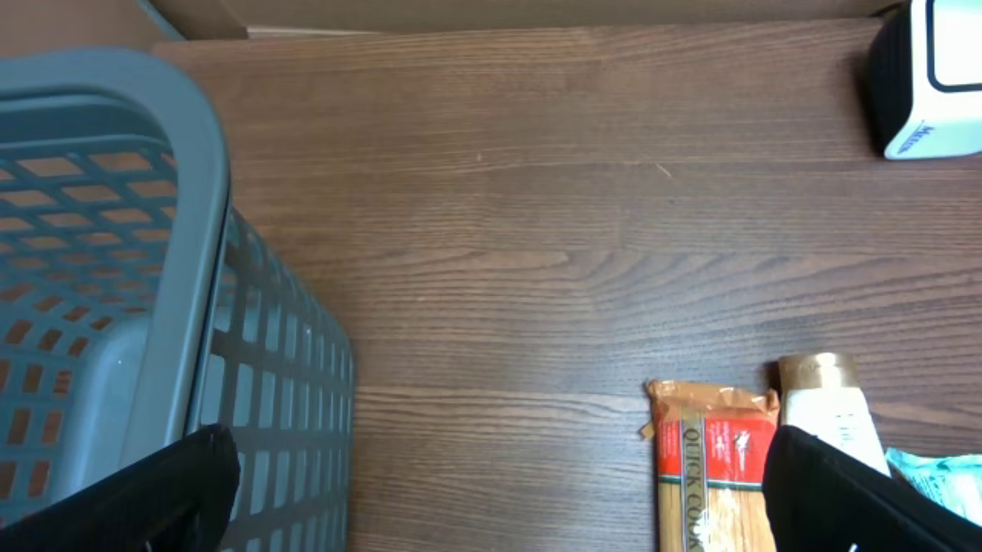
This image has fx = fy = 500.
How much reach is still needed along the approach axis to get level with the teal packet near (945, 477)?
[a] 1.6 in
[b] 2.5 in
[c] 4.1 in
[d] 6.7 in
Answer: [d] 6.7 in
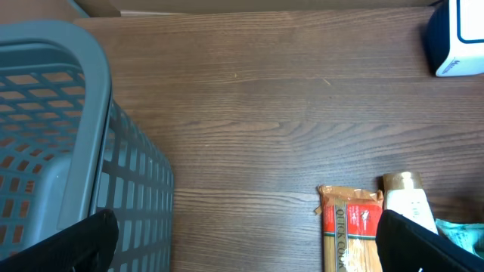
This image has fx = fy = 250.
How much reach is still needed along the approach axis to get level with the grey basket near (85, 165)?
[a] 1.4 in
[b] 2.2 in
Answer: [b] 2.2 in
